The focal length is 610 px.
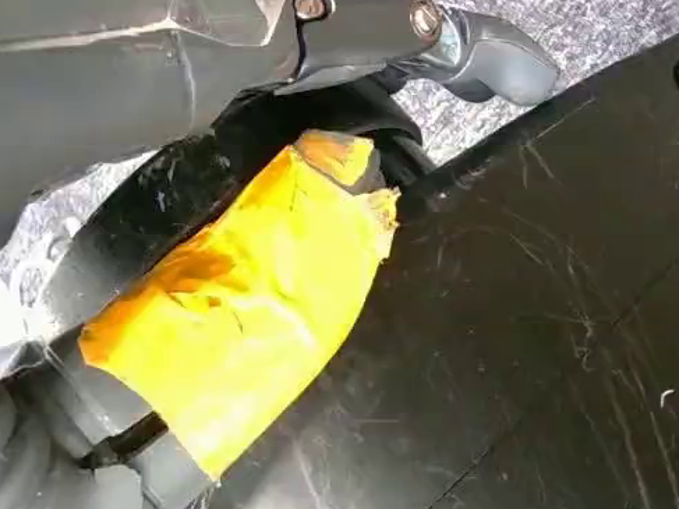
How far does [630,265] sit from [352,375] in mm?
63

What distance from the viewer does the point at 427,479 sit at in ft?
0.320

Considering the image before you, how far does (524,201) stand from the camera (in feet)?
0.394

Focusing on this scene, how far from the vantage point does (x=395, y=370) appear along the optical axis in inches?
4.06

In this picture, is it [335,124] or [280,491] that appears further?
[335,124]

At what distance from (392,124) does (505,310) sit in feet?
0.172

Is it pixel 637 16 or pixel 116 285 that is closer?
pixel 116 285

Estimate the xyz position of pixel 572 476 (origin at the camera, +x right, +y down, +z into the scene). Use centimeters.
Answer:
(4.0, 3.8, 10.0)

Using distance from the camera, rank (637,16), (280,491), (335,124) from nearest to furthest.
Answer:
1. (280,491)
2. (335,124)
3. (637,16)

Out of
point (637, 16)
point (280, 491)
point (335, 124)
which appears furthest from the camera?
point (637, 16)

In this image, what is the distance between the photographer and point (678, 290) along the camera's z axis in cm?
11.9

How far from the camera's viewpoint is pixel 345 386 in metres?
0.102

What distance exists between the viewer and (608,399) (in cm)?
10.7

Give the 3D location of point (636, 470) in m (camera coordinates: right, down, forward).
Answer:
(0.053, 0.039, 0.103)

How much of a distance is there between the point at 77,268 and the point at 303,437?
0.183 ft

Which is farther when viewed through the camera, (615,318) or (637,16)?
(637,16)

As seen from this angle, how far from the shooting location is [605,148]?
0.430ft

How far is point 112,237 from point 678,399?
111mm

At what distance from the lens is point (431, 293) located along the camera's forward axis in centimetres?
10.9

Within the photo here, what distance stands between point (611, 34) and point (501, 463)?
22.63 inches

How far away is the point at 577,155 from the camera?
0.128 m

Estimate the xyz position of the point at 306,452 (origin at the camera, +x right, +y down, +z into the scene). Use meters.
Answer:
(-0.005, 0.032, 0.098)
